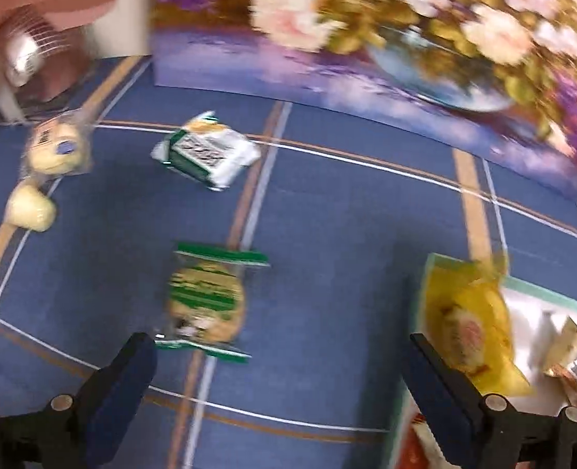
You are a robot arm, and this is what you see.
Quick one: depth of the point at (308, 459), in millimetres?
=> Maybe 162 millimetres.
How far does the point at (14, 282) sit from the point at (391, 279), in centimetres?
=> It's about 31.4 centimetres.
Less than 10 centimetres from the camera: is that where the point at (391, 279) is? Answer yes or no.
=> No.
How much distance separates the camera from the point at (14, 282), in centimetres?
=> It's about 19.3 centimetres away.
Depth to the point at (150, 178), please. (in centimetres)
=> About 25.7 centimetres.
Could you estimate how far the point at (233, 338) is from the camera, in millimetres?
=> Somewhere near 198 millimetres.
